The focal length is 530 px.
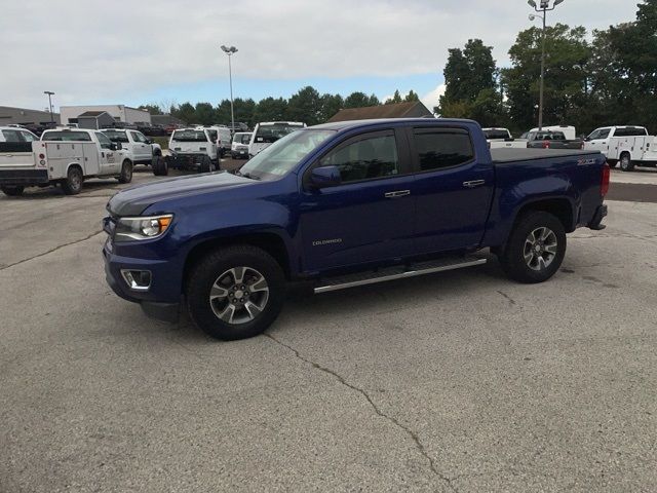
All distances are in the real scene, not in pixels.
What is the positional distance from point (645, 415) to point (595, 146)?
966 inches

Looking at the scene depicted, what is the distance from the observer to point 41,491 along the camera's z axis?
2691 mm

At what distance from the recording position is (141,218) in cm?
431

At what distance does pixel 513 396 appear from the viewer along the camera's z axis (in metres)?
3.55

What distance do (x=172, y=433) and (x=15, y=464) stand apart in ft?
2.71

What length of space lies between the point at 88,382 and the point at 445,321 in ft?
9.92

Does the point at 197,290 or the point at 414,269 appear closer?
the point at 197,290

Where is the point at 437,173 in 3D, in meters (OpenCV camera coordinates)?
(1.08, -0.73, 5.30)

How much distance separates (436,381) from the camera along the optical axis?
3.79 meters

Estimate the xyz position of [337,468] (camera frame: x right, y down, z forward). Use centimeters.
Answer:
(5, 118, 284)

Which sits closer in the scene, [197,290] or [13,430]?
[13,430]

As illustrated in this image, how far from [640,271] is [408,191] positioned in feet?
11.6

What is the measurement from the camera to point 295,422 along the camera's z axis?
3.29 m

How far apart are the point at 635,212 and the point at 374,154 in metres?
8.93

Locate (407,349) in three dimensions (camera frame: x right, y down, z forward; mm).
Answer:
(636, 836, 4328)

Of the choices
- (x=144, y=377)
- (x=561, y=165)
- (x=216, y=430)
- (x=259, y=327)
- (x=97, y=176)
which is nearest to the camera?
(x=216, y=430)

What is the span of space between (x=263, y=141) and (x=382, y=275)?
14700 mm

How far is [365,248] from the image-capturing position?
4.99 m

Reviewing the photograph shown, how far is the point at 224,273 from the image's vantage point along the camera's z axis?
4.46 m

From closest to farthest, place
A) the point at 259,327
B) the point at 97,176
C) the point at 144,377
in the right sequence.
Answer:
1. the point at 144,377
2. the point at 259,327
3. the point at 97,176

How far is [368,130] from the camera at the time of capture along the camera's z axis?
16.7ft

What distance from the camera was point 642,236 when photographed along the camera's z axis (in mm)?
8797

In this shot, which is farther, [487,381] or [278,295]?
[278,295]
